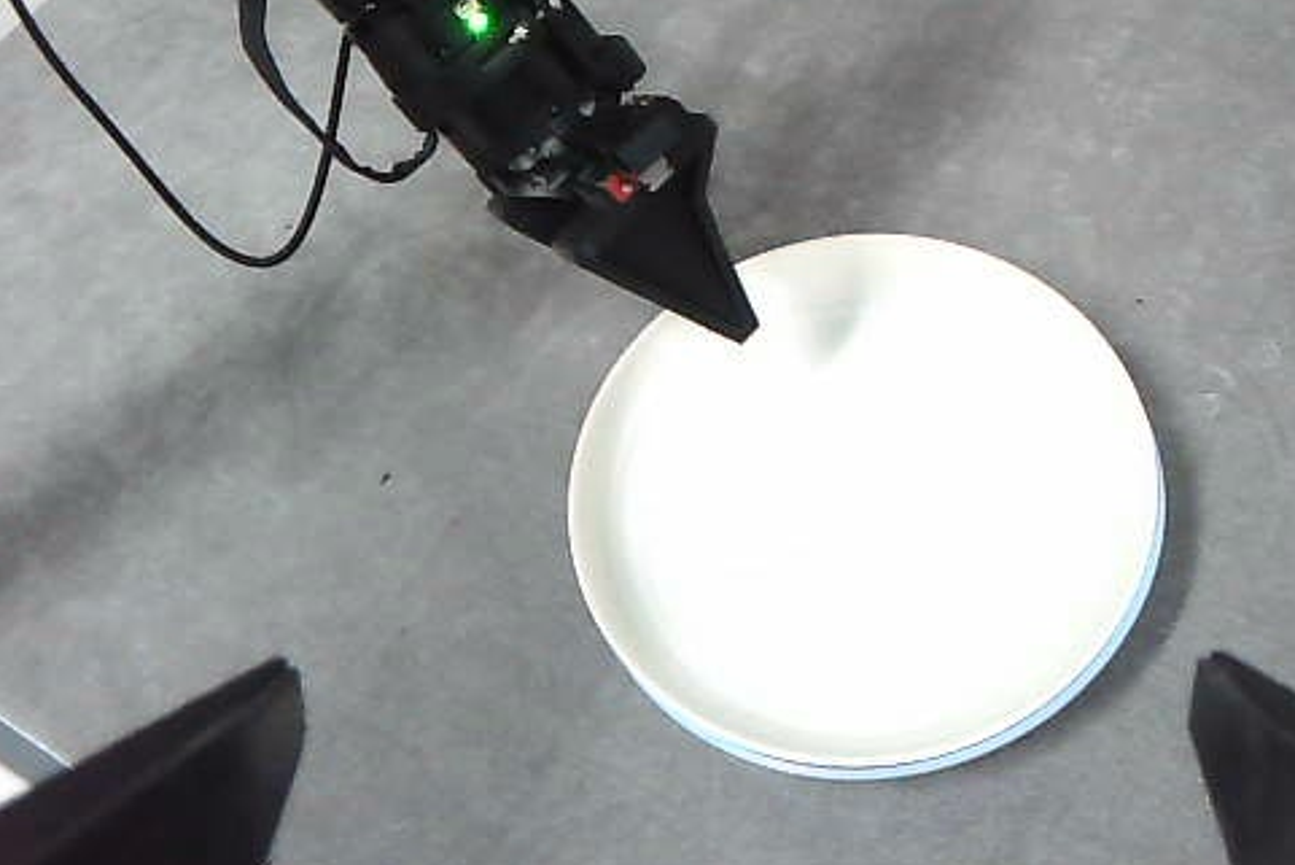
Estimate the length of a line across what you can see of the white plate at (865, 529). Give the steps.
Physical span ~ 20.0 cm
Edges: (623, 661), (1112, 356)
Span in pixels = sqrt((1112 - 623)**2 + (661 - 356)**2) = 576 px
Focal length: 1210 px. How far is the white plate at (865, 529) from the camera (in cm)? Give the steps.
Depth = focal length * physical span / span in pixels = 1210 * 20.0 / 576 = 42.0 cm
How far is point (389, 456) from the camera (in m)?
0.510
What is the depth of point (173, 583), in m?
0.499
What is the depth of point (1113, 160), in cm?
51.3
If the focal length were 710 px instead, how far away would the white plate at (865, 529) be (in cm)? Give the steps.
Depth = focal length * physical span / span in pixels = 710 * 20.0 / 576 = 24.7 cm
